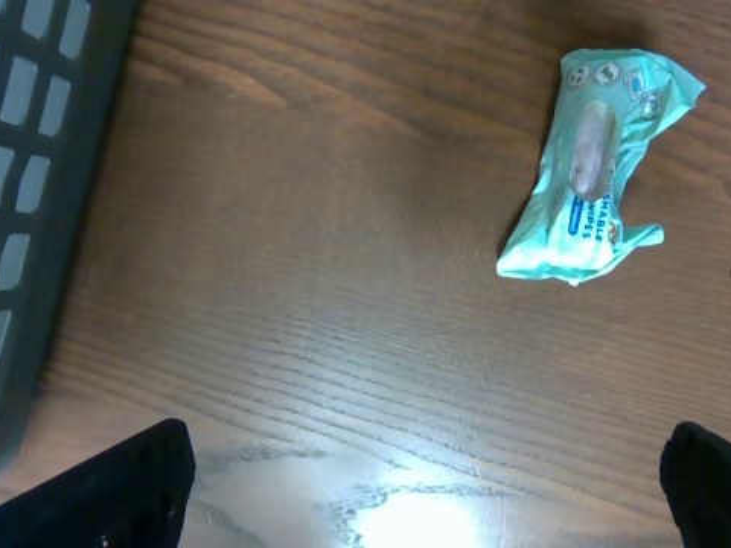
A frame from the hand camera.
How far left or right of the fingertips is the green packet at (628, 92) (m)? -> 0.093m to the right
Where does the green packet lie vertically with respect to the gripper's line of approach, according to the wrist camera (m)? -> 0.049m up
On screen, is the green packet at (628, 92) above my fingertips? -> yes
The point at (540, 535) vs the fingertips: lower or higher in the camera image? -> lower
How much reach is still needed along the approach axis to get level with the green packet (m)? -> 0.166m
